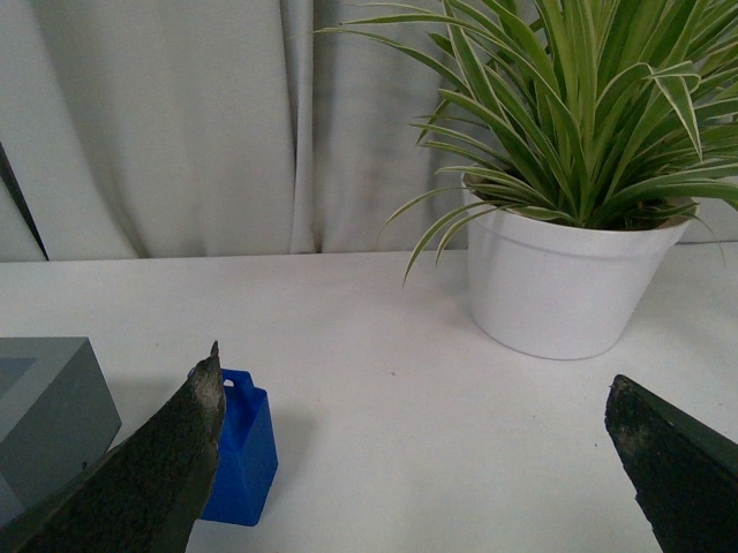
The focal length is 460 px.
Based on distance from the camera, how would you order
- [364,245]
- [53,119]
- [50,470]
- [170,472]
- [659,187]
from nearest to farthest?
[170,472] → [50,470] → [659,187] → [53,119] → [364,245]

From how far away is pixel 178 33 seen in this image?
1.327 feet

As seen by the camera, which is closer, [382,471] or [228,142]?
[382,471]

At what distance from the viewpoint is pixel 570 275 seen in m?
0.339

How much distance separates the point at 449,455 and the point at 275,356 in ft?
0.556

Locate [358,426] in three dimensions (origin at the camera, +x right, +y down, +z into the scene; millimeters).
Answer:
(-8, 104, 329)

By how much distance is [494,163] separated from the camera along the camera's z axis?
411 millimetres

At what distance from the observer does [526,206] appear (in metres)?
0.335

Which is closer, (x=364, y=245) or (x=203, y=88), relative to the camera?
(x=203, y=88)

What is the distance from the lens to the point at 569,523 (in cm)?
26.7

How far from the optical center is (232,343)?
41.2 centimetres

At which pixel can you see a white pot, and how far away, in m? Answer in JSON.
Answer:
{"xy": [565, 282], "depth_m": 0.345}

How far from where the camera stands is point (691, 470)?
0.251 feet

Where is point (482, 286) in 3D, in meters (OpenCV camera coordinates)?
(0.100, 0.004, 0.405)

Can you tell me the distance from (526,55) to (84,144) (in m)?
0.416

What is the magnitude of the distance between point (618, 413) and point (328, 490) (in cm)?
22.9

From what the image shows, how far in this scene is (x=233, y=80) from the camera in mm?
426

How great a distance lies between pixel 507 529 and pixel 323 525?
107 mm
